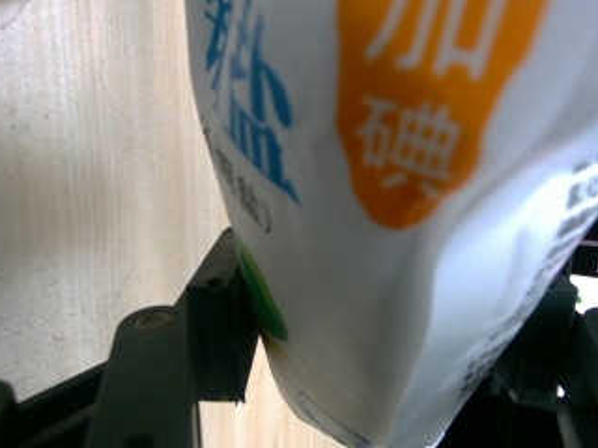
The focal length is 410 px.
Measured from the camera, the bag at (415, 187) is 4.4 centimeters away.
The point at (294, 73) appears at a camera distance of 4.5 centimeters.
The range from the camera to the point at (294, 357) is 7.7 centimeters.
